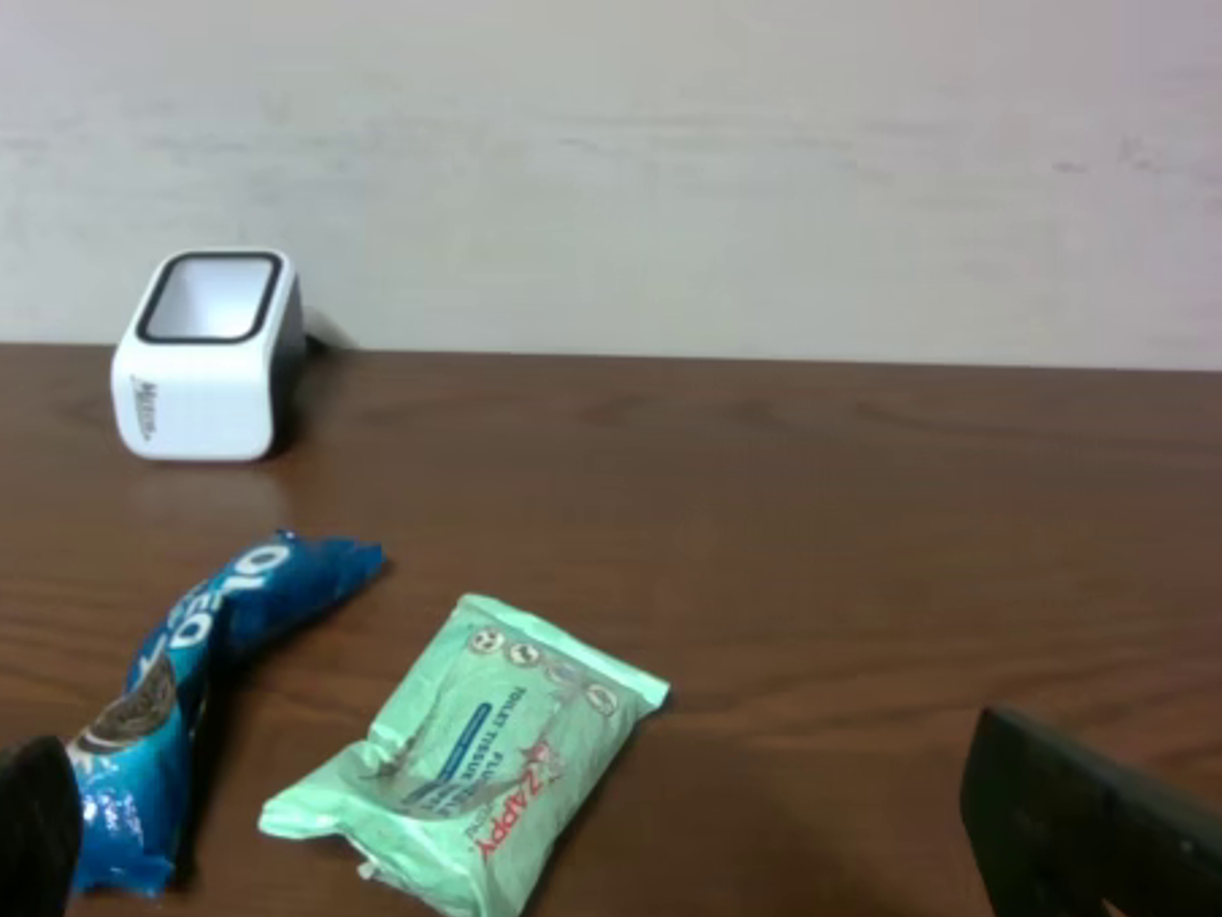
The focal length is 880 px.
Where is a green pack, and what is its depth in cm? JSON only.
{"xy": [452, 793], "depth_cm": 25.7}
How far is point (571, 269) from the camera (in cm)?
58.2
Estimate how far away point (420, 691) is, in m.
0.297
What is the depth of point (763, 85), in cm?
51.5
